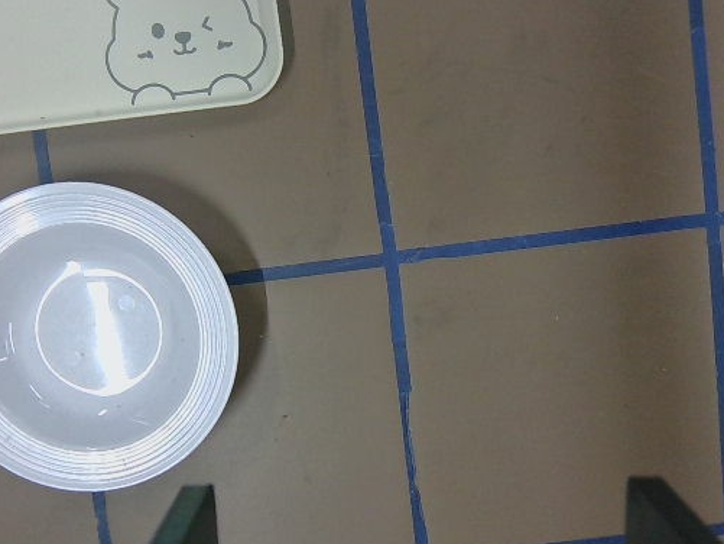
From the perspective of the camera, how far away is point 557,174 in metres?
0.484

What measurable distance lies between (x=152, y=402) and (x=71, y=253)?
12.3cm

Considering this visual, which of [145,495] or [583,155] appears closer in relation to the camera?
[583,155]

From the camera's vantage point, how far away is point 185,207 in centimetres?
49.4

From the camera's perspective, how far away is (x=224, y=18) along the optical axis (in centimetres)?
47.4

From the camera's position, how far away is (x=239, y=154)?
0.488 m

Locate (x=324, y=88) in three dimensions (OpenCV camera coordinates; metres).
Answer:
(-0.027, -0.132, 0.480)

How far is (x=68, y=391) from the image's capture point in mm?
506

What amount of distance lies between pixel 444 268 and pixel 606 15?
212 millimetres

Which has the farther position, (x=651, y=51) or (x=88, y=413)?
(x=88, y=413)

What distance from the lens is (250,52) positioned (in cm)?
47.6

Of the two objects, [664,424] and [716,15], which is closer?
[716,15]

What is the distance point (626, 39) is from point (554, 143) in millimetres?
88

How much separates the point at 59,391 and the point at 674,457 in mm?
464

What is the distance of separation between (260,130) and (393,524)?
31.4cm

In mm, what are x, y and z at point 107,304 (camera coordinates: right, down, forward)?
(-188, 24, 498)

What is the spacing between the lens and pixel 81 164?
1.611ft

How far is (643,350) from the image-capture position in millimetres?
500

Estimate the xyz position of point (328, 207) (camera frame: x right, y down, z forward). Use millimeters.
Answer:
(-24, -47, 491)

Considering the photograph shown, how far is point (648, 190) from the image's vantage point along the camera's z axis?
1.588ft

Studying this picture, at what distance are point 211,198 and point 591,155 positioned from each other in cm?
27.8
